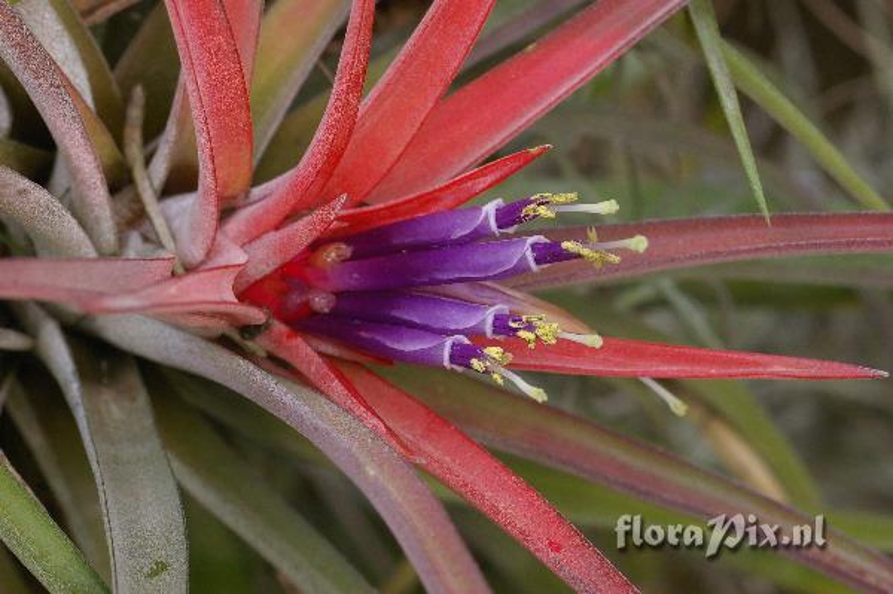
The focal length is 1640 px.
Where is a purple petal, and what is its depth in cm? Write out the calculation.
Pixel: (429, 267)
Edge pixels: (307, 279), (545, 240)
Span in pixels = sqrt((545 - 307)**2 + (279 - 240)**2) = 241 px
True span ~ 3.8 cm
Distance from the camera = focal length * true span / span in pixels = 1640 * 3.8 / 241 = 25.9 cm
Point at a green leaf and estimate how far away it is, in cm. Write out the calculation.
Pixel: (799, 127)
Edge pixels: (722, 45), (881, 209)
Span in pixels = sqrt((881 - 722)**2 + (209 - 45)**2) = 228 px
True span ~ 4.1 cm
Distance from the camera = focal length * true span / span in pixels = 1640 * 4.1 / 228 = 29.5 cm
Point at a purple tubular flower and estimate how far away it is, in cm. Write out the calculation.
Pixel: (427, 259)
Edge pixels: (293, 307), (645, 244)
Span in pixels = sqrt((645 - 293)**2 + (307 - 244)**2) = 358 px
True span ~ 5.6 cm
Distance from the camera = focal length * true span / span in pixels = 1640 * 5.6 / 358 = 25.7 cm
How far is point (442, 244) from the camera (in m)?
0.258
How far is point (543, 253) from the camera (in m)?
0.254
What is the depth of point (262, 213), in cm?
25.5
